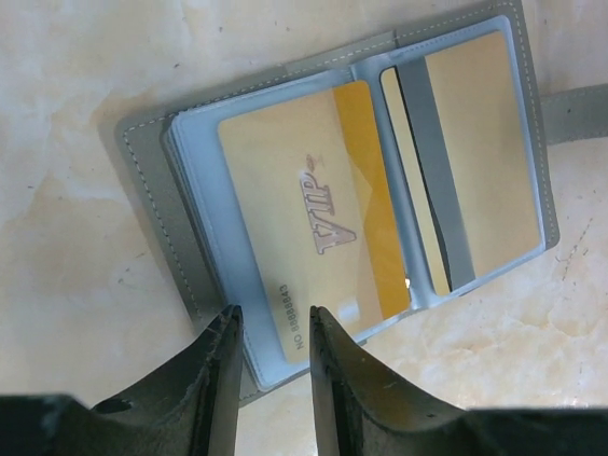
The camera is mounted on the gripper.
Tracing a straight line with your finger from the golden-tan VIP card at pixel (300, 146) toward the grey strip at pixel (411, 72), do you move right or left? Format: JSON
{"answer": "right"}

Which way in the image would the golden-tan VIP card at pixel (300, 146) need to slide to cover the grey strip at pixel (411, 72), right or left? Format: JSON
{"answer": "right"}

